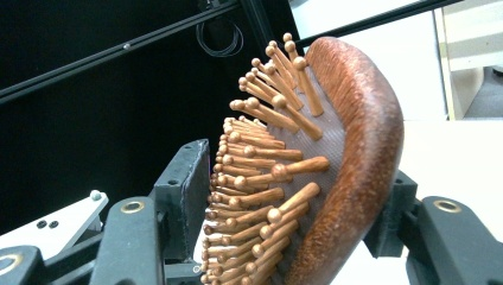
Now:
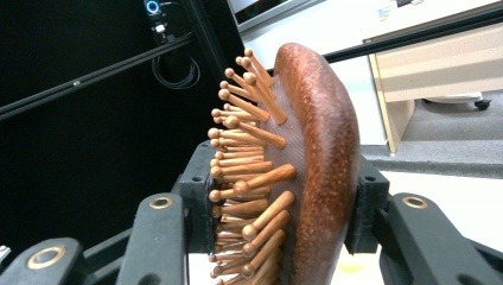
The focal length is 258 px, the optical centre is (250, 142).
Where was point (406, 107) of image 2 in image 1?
[474, 79]
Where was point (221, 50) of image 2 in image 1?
[266, 16]
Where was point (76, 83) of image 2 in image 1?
[126, 46]
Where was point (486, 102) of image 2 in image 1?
out of view
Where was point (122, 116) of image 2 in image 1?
[167, 82]
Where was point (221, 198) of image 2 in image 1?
moved
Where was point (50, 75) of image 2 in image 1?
[102, 38]
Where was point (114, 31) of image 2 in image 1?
out of view
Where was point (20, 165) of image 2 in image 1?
[78, 123]
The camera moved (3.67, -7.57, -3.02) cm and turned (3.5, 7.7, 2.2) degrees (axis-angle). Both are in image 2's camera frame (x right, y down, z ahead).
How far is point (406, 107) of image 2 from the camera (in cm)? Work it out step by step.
Match in image 1: (474, 79)
Lens distortion: small
Without the rotation = (474, 79) rotated by (-3.5, -7.7, -2.2) degrees = (415, 94)
Shift in y = 94 − 107 = -13 px
Pixels from centre = 94 − 142 = -48 px
Depth = (focal length × move down − pixels from centre × move ahead) ÷ shift = (258 × (-7.57) − (-48) × (-3.02)) ÷ (-13) = (-1953.06 − 144.96) ÷ (-13) = -2098.02 ÷ (-13) = 161.4 cm
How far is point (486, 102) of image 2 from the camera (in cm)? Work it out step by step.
Match in image 1: out of view, so can't triangulate
Depth by eye ≈ 145.7 cm
